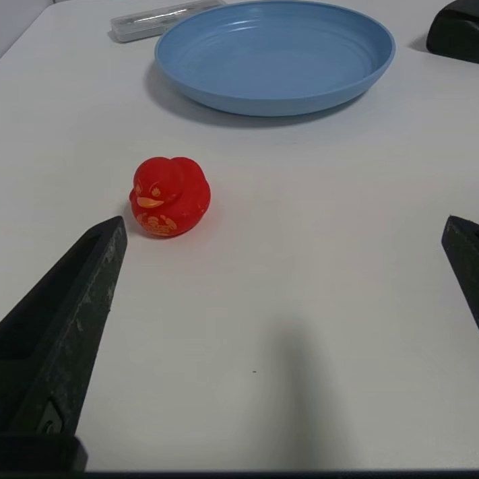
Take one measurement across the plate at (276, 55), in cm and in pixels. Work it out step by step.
Real span ≈ 19.4 cm
Edges: (153, 58), (393, 58)
Span in the image = 393 − 153 = 240 px
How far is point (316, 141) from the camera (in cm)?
31.0
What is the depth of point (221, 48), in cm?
40.9
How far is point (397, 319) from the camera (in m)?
0.203
